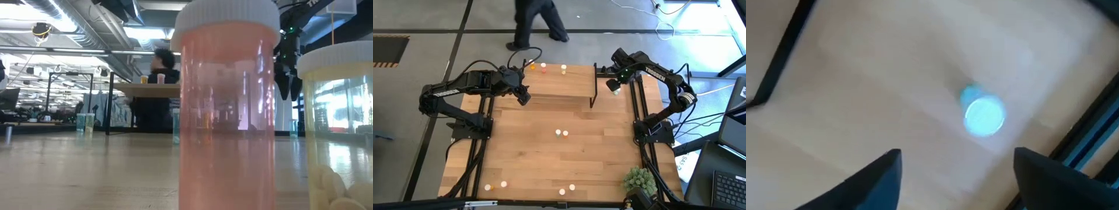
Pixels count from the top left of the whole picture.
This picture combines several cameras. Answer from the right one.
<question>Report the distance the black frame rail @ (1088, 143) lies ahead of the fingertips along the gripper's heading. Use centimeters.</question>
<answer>9.6 centimeters</answer>
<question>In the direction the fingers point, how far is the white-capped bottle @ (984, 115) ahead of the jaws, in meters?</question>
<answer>0.051 meters</answer>
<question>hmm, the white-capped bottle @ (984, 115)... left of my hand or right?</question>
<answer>Right</answer>
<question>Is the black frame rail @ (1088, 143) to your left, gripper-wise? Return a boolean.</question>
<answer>False</answer>
